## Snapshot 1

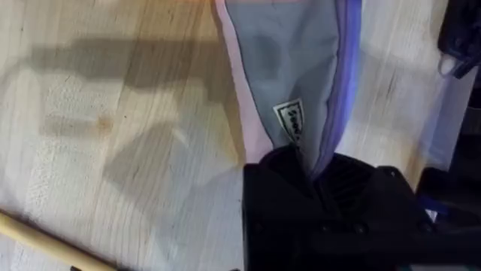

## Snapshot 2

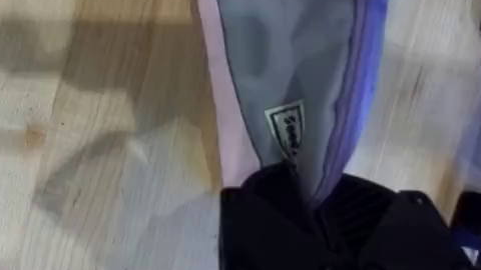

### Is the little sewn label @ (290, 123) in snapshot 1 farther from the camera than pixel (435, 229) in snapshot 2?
Yep.

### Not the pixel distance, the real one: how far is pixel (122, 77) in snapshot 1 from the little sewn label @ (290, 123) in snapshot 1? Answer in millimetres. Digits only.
130

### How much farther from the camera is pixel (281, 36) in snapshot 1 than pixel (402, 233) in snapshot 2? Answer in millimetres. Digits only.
41

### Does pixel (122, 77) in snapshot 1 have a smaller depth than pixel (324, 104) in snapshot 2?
Nope.

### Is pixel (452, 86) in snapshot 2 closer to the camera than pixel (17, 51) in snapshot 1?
Nope.

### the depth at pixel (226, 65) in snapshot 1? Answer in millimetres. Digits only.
227

